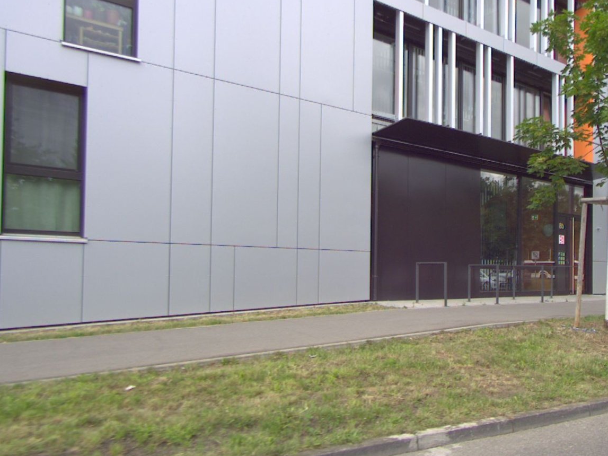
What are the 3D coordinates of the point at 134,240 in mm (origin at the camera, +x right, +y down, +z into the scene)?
(-2635, 211, 8836)

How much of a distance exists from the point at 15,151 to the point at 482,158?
981cm

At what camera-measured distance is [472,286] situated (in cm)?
1278

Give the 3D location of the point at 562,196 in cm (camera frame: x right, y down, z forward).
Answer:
(853, -102, 1627)

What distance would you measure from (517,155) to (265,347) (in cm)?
951

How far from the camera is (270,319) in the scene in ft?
27.2

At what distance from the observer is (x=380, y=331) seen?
6862 millimetres

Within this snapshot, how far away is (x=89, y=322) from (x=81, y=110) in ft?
10.2

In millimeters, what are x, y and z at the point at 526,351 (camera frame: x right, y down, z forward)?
(2791, 1483, 6174)

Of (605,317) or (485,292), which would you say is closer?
(605,317)

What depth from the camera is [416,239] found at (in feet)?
39.0

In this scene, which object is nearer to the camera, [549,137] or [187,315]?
[549,137]

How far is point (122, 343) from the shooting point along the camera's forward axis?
6.71 m

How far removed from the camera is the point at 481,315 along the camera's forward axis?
26.4ft

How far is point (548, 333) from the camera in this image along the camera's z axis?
22.9 ft

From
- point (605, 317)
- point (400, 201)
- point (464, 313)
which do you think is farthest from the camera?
point (400, 201)

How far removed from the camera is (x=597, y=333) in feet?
22.9

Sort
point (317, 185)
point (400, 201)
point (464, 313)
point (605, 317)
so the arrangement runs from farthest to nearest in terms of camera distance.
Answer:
point (400, 201), point (317, 185), point (464, 313), point (605, 317)

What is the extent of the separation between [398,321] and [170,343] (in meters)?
3.19

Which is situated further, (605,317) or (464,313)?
(464,313)

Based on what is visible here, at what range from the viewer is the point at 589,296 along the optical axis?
503 inches

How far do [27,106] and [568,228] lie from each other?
13.6m

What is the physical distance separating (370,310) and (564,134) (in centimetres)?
419
